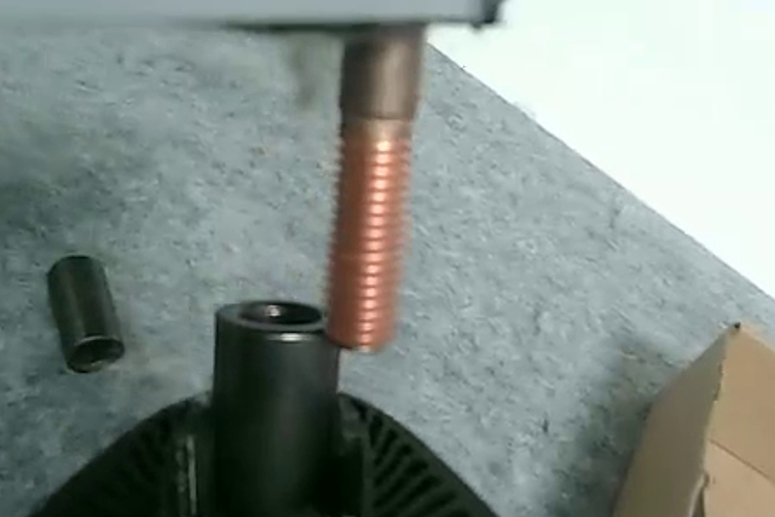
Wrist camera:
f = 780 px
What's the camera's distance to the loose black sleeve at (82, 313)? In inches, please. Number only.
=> 9.2
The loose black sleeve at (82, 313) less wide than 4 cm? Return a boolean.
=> True
